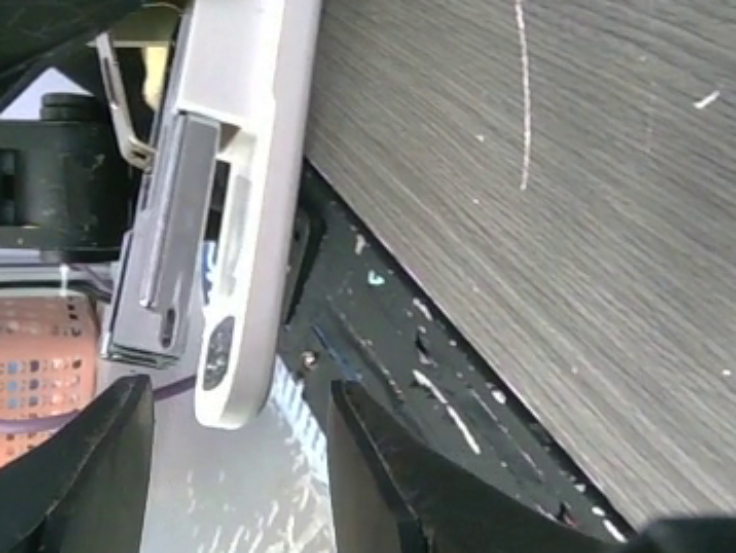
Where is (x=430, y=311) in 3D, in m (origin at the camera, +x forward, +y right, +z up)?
(0.338, 0.025, -0.014)

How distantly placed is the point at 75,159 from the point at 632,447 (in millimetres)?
289

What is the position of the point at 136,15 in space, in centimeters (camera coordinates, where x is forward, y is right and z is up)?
(17.9, -5.3, 6.0)

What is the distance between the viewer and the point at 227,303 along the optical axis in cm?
16.0

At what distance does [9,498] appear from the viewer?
8.3 cm

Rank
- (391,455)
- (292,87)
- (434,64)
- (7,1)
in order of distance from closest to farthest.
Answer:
(391,455) → (7,1) → (292,87) → (434,64)

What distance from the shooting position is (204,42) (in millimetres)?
168

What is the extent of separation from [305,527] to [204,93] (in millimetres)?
317

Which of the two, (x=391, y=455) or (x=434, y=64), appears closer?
(x=391, y=455)

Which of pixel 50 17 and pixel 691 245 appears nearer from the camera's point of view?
pixel 50 17

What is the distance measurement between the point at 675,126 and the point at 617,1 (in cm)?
4.5

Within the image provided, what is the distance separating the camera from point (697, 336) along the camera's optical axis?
9.08 inches

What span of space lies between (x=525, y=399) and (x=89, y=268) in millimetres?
610

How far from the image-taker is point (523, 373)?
29.0cm

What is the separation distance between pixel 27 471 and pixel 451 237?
247mm

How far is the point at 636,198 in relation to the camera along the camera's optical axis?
9.79 inches

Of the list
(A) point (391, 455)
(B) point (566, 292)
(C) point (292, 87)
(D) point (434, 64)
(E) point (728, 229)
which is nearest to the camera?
(A) point (391, 455)

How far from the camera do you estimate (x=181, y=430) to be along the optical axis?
0.62 meters

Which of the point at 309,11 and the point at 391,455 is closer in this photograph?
the point at 391,455

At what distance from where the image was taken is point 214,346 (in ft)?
0.53

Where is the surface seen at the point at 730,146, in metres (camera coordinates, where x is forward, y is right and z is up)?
(0.222, 0.092, 0.033)

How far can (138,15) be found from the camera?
7.07 inches

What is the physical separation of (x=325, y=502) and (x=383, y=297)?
11.7 cm
